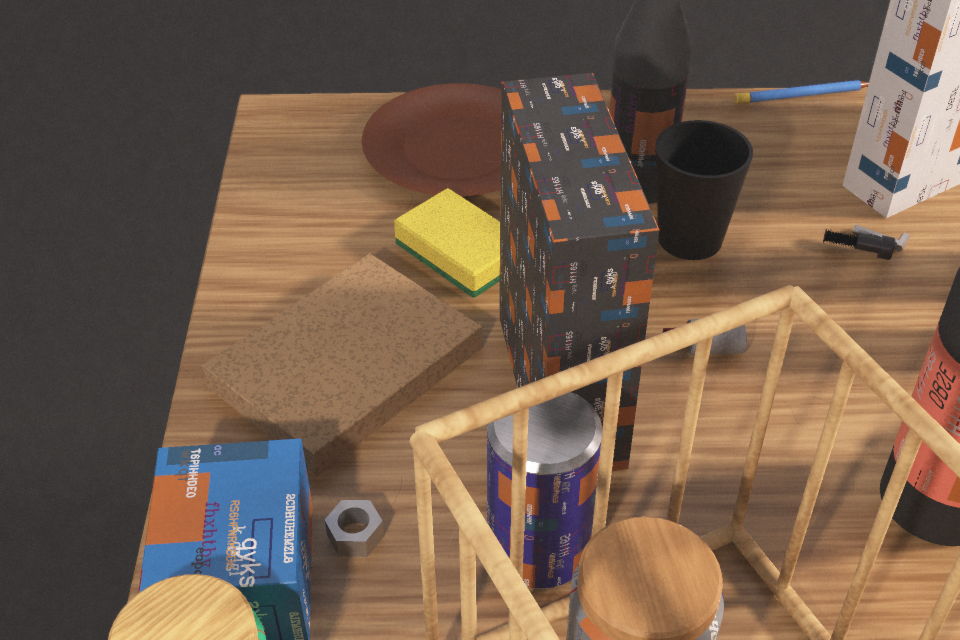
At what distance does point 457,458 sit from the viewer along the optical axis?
82.8 centimetres

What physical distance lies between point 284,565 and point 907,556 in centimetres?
39.2

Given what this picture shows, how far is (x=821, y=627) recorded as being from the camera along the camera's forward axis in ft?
2.360

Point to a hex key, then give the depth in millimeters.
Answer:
(874,234), 984 millimeters

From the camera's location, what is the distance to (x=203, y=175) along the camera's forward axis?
253.4 cm

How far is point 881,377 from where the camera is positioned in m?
0.581

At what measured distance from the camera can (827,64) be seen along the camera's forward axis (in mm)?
2826

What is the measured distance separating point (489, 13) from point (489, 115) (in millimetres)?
1974

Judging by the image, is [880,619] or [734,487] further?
[734,487]

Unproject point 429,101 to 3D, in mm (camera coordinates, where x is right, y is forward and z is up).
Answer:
(-47, 1115, 201)

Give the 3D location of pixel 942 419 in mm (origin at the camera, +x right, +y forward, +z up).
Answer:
(272, 713, -59)

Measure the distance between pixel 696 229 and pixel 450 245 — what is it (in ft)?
0.632

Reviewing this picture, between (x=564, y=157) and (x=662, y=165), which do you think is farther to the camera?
(x=662, y=165)

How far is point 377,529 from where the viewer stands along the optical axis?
768 mm

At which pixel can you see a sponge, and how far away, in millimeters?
[453,241], 951 millimeters

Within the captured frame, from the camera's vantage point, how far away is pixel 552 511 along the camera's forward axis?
27.29 inches

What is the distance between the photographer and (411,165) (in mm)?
1056

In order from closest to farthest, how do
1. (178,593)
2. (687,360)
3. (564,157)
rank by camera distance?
(178,593) → (564,157) → (687,360)

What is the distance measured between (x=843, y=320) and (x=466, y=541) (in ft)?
1.596
